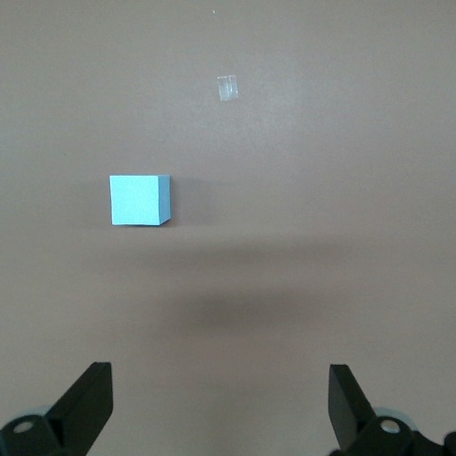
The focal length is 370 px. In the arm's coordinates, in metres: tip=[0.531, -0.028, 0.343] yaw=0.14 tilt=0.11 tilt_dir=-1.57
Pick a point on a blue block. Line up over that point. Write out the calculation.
Blue block: at (140, 197)
Spot straight below the gripper: (241, 227)
Offset right in the image ≈ -0.118 m
Offset up in the image ≈ 0.050 m
Image right, in the arm's axes = (cos(yaw), sin(yaw)) = (cos(0.14), sin(0.14)) = (0.990, 0.140)
Image up, in the arm's axes = (-sin(yaw), cos(yaw)) = (-0.140, 0.990)
Move = offset right · image right + offset up · image up = -0.118 · (0.990, 0.140) + 0.050 · (-0.140, 0.990) = (-0.124, 0.033) m
Target = tip + move = (0.531, -0.028) + (-0.124, 0.033) = (0.407, 0.005) m
Length of the move = √((-0.124)² + 0.033²) = 0.128 m
Lined up before the move (within 0.02 m)? 0.128 ≥ 0.02, so no
